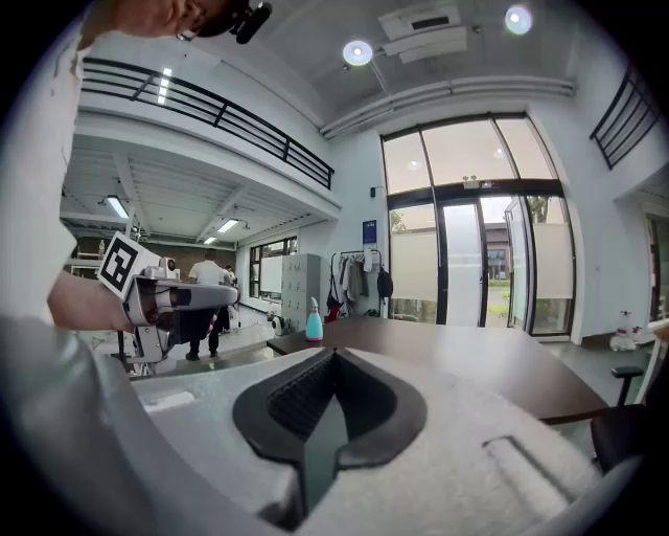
### Under 5.5 m from the camera, the spot at (295, 211)? Return a boolean.
True

### Estimate how far the spot at (387, 170) lies from the spot at (257, 175) in the physical scene. Measure in m.
2.56 m

### Distance of the spot at (204, 353) from the lens (m)?
1.85 m

